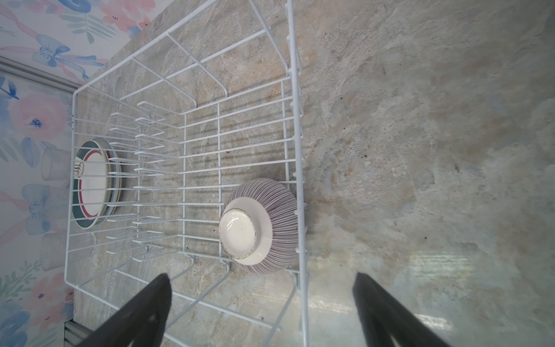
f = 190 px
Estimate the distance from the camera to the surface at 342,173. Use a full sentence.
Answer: The surface at 342,173 lies at roughly 9.3 inches from the camera.
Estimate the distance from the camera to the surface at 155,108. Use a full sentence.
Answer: The surface at 155,108 lies at roughly 17.3 inches from the camera.
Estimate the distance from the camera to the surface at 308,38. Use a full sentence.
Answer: The surface at 308,38 lies at roughly 10.6 inches from the camera.
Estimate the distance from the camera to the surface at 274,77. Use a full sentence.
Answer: The surface at 274,77 lies at roughly 11.5 inches from the camera.
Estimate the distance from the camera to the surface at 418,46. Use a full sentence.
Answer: The surface at 418,46 lies at roughly 8.1 inches from the camera.
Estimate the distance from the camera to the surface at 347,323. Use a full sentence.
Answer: The surface at 347,323 lies at roughly 8.8 inches from the camera.
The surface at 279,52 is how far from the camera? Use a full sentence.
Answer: The surface at 279,52 has a depth from the camera of 10.1 inches.
